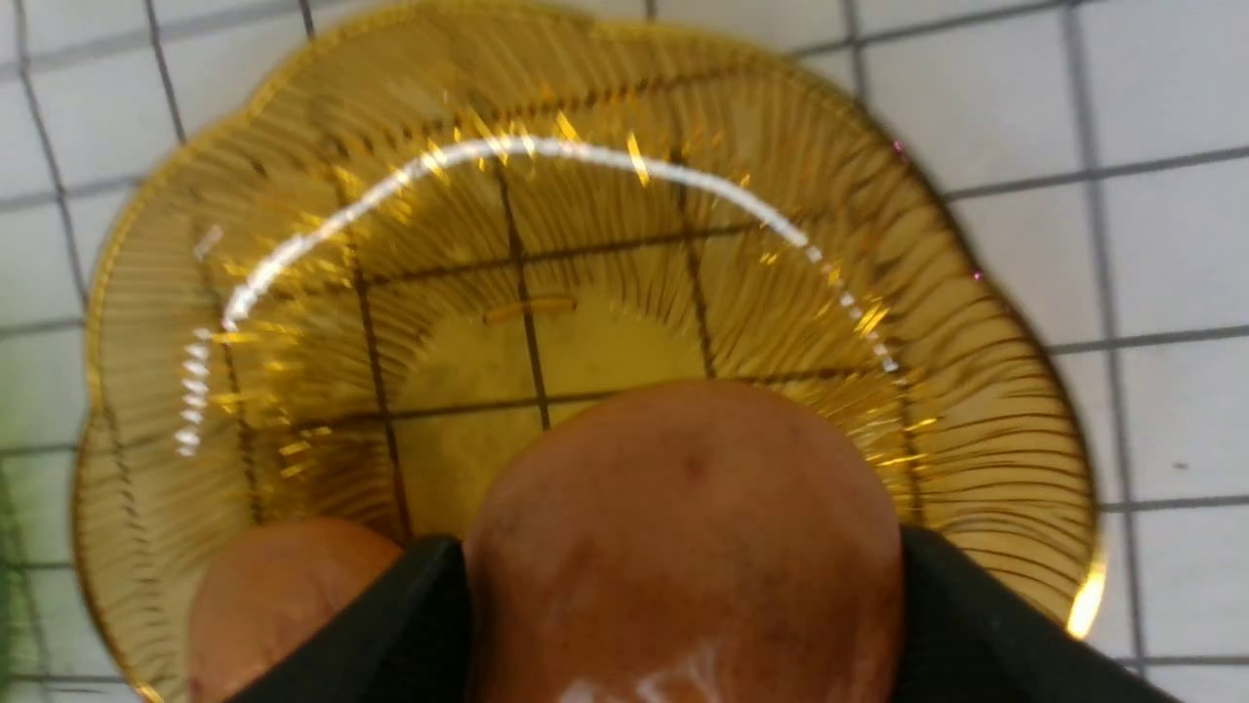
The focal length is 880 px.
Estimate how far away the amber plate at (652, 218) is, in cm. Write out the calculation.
Physical size ~ 24.1 cm
Edge pixels: (89, 367), (1004, 299)
Apparent size = sqrt((1004 - 89)**2 + (367 - 299)**2) = 918 px
Depth = focal length * physical size / apparent size = 880 * 24.1 / 918 = 23.1 cm
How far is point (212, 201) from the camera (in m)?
0.25
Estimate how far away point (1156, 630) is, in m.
0.22
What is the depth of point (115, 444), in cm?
25.2
